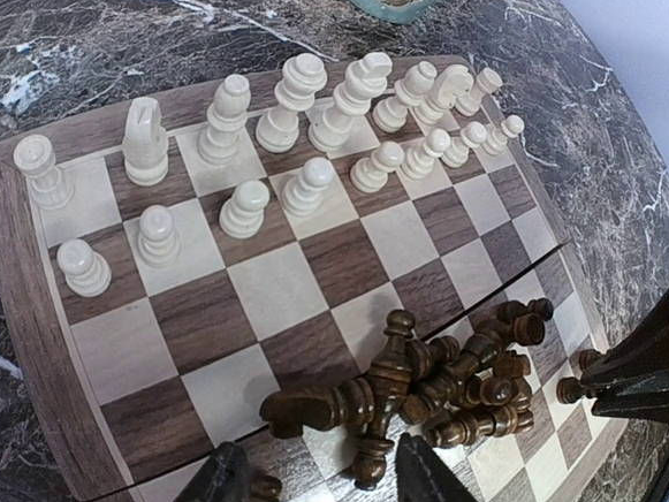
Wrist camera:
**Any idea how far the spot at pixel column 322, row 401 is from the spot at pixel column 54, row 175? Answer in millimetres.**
120 millimetres

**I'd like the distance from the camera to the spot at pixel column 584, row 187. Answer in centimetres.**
30.4 centimetres

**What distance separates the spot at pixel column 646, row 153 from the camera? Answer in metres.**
0.417 metres

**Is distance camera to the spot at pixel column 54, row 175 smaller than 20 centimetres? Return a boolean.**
true

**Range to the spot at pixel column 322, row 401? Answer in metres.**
0.124 metres

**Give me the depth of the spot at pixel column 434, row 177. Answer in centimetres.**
19.4 centimetres

